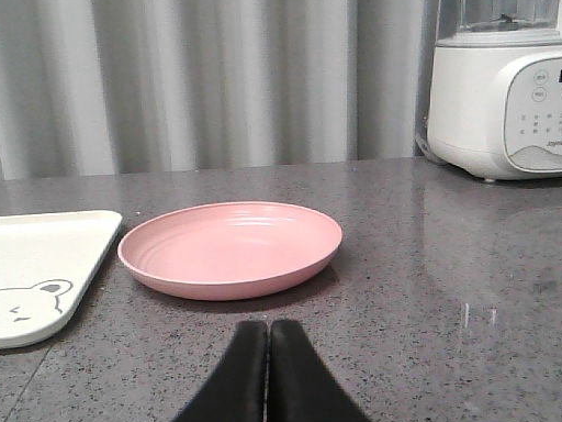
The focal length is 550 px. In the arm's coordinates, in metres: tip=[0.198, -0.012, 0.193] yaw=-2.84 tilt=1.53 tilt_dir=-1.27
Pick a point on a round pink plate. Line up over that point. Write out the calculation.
Round pink plate: pixel (234, 250)
Going straight down, the gripper lands: below the image
Offset right in the image ~ -0.034 m
Offset up in the image ~ 0.356 m
Image right, in the arm's axes = (cos(yaw), sin(yaw)) = (cos(-2.84), sin(-2.84)) = (-0.955, -0.297)
Image up, in the arm's axes = (-sin(yaw), cos(yaw)) = (0.297, -0.955)
Move = offset right * image right + offset up * image up = -0.034 * (-0.955, -0.297) + 0.356 * (0.297, -0.955) = (0.138, -0.330) m
Goal = tip + move = (0.198, -0.012) + (0.138, -0.330) = (0.336, -0.342) m
Distance to move = sqrt(0.138**2 + (-0.330)**2) = 0.358 m
Lined up already (within 0.02 m)? 0.358 >= 0.02, so no
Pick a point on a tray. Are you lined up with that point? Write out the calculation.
Tray: pixel (4, 279)
Going straight down, the gripper lands: below the image
Offset right in the image ~ -0.226 m
Offset up in the image ~ 0.316 m
Image right, in the arm's axes = (cos(yaw), sin(yaw)) = (cos(-2.84), sin(-2.84)) = (-0.955, -0.297)
Image up, in the arm's axes = (-sin(yaw), cos(yaw)) = (0.297, -0.955)
Move = offset right * image right + offset up * image up = -0.226 * (-0.955, -0.297) + 0.316 * (0.297, -0.955) = (0.310, -0.235) m
Goal = tip + move = (0.198, -0.012) + (0.310, -0.235) = (0.508, -0.247) m
Distance to move = sqrt(0.310**2 + (-0.235)**2) = 0.389 m
Lined up (within 0.02 m)? 0.389 >= 0.02, so no
